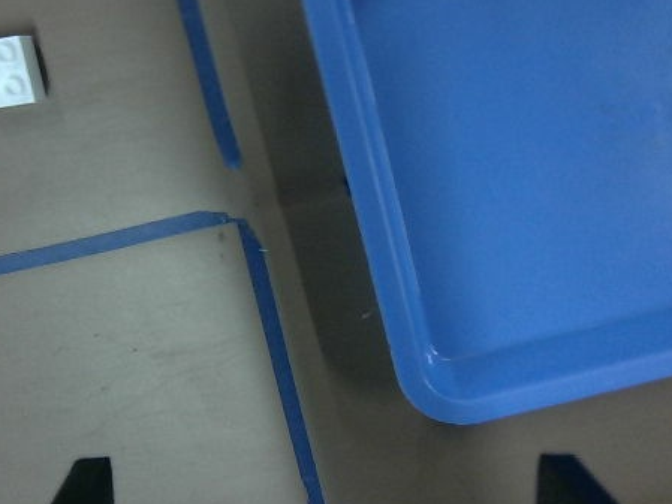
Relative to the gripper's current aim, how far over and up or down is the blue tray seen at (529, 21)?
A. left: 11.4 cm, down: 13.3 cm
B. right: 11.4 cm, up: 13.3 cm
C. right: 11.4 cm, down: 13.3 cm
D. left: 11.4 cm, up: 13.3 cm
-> B
